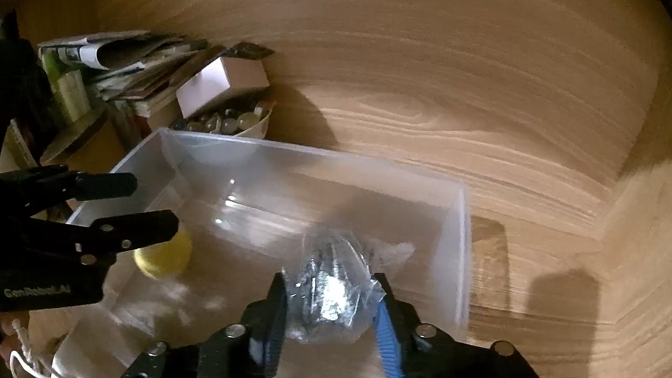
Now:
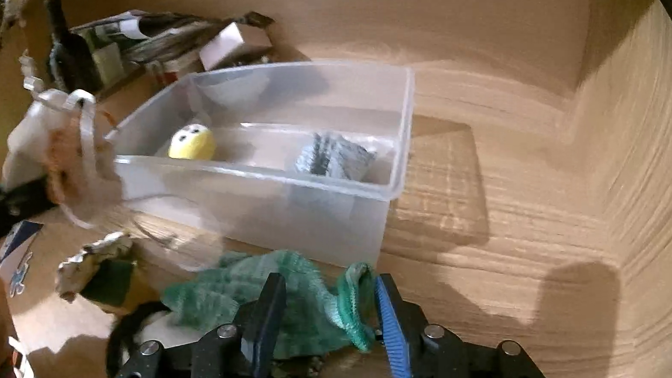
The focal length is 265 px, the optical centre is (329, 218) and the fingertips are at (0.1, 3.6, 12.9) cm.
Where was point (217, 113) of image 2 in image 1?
[199, 177]
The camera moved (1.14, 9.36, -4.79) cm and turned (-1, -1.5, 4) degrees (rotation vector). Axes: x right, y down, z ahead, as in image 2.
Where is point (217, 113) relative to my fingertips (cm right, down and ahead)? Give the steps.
In image 1: (199, 177)
Lens distortion: too large to triangulate
Estimated depth ≈ 28.0 cm
Right of the camera ≈ -13.4 cm
Down from the camera ≈ -12.6 cm
Offset = (right, down, depth) − fingertips = (-13.4, -12.6, 28.0) − (0.1, 3.6, 12.9) = (-13.5, -16.2, 15.1) cm
Between the fingers? no
